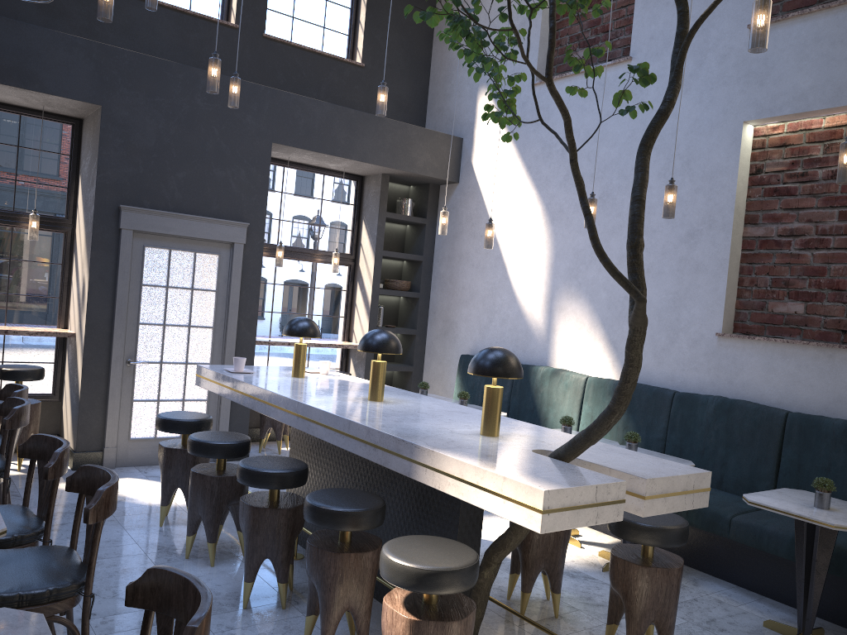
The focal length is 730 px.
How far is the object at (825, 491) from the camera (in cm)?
387.5
